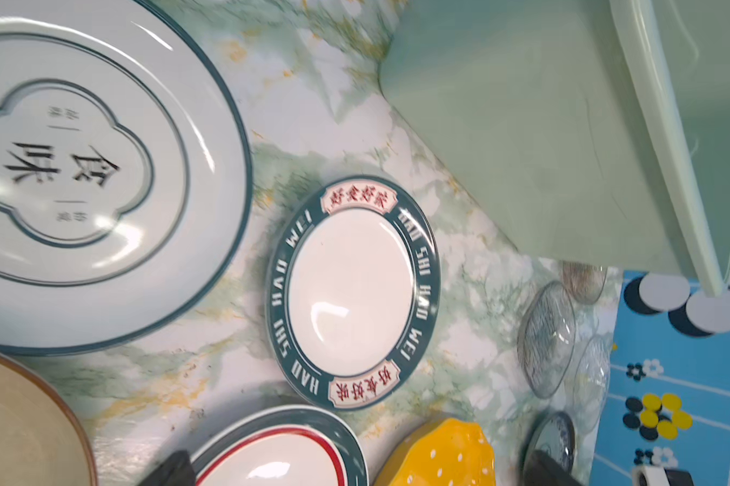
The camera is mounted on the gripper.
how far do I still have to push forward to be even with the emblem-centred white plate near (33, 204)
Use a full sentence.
Looking down the gripper's axis, the fingertips are behind the emblem-centred white plate near (33, 204) by 11.5 centimetres.

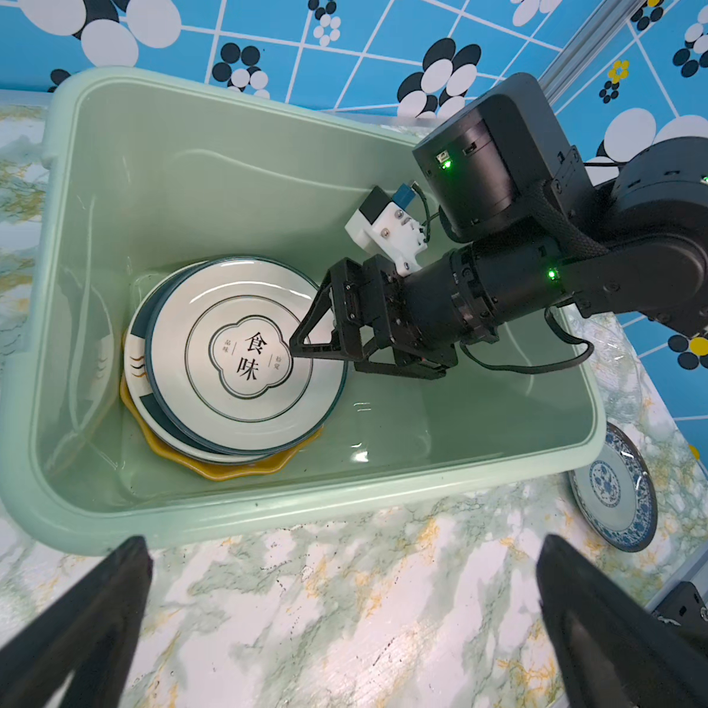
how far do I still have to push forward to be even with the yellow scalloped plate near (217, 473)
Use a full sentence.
Looking down the gripper's axis, the fingertips are behind the yellow scalloped plate near (217, 473) by 18.8 centimetres.

